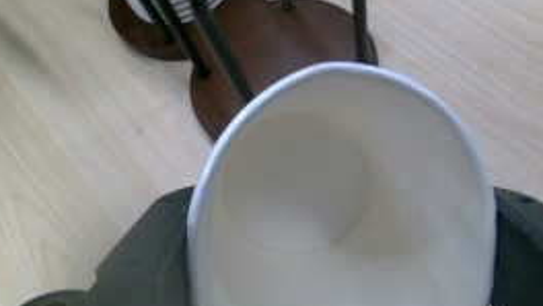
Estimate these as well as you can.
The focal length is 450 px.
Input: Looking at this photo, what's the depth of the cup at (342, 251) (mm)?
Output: approx. 155 mm
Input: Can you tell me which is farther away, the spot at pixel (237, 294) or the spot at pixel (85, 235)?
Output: the spot at pixel (85, 235)
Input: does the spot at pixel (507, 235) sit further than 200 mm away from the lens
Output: no
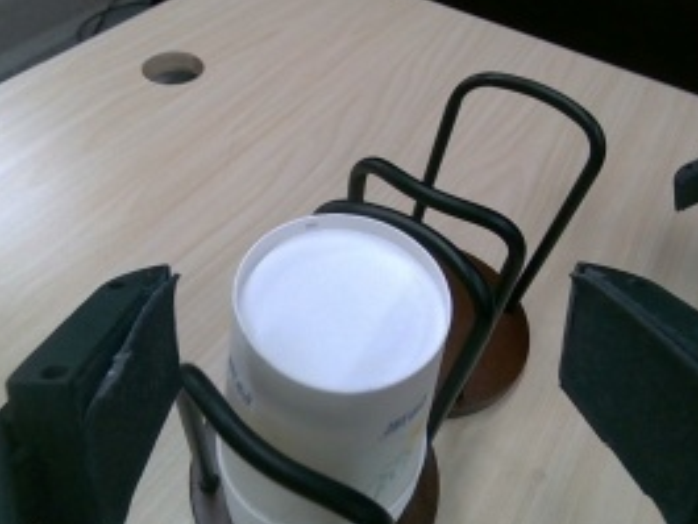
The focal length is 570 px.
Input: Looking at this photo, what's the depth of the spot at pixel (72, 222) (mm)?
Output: approx. 334 mm
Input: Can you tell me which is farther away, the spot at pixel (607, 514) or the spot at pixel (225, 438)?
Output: the spot at pixel (607, 514)
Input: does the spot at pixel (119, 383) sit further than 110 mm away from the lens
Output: no
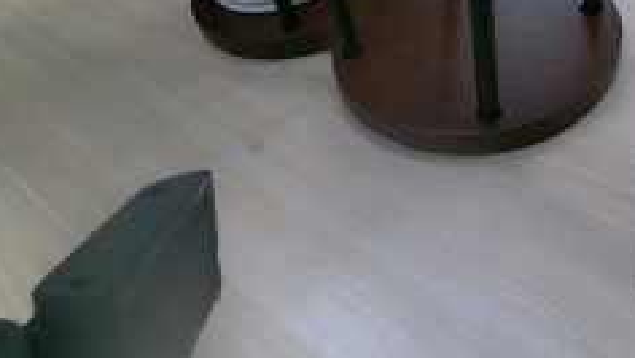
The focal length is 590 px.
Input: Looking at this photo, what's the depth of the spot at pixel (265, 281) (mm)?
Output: approx. 182 mm
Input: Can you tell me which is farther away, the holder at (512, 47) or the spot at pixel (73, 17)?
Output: the spot at pixel (73, 17)
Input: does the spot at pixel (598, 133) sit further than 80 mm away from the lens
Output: yes
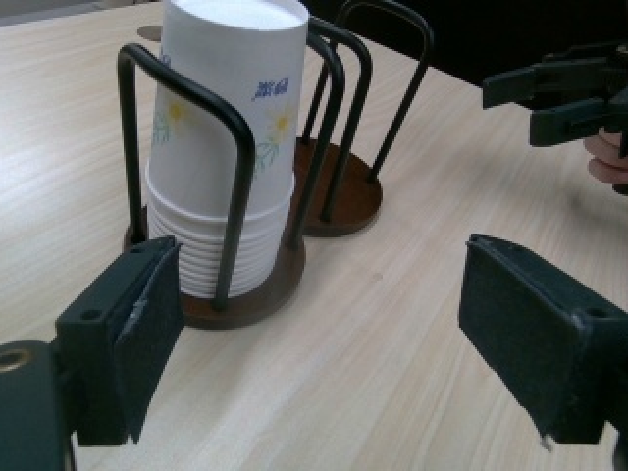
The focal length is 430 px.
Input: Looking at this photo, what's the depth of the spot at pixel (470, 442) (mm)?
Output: approx. 213 mm
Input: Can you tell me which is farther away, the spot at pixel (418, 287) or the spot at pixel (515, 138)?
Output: the spot at pixel (515, 138)
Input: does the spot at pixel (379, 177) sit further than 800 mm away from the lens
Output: no
